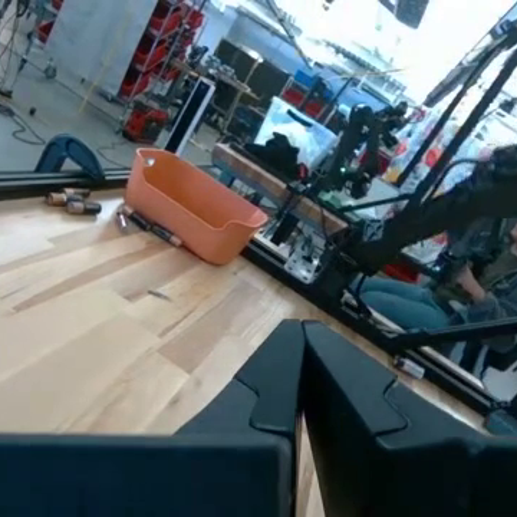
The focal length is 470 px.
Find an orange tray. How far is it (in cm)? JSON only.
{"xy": [207, 234], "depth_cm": 64.3}
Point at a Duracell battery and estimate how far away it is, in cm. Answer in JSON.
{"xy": [79, 207], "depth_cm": 56.7}
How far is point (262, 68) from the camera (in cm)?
422.0
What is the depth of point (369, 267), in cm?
72.9
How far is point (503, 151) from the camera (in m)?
0.536
